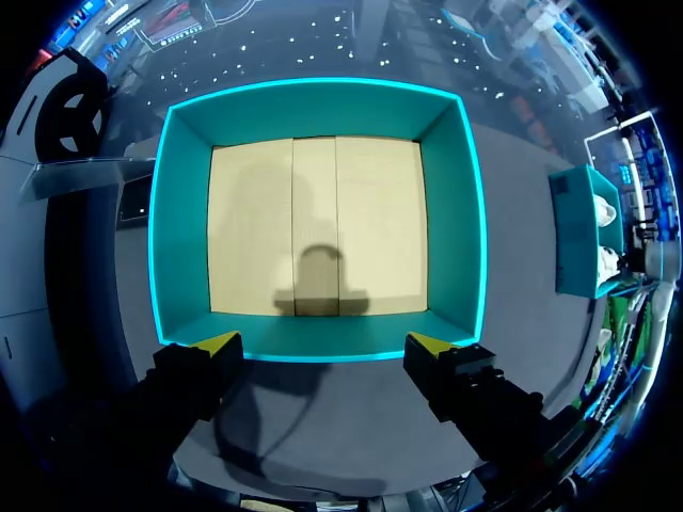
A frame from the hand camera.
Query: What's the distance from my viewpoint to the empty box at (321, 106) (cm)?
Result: 24.4 centimetres
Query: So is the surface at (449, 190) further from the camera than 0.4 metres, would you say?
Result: nope
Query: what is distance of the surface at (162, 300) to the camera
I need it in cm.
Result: 20.6 centimetres
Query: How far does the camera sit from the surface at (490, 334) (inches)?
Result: 13.8 inches
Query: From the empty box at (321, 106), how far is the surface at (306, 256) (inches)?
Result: 8.4 inches
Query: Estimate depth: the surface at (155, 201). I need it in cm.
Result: 19.3 centimetres
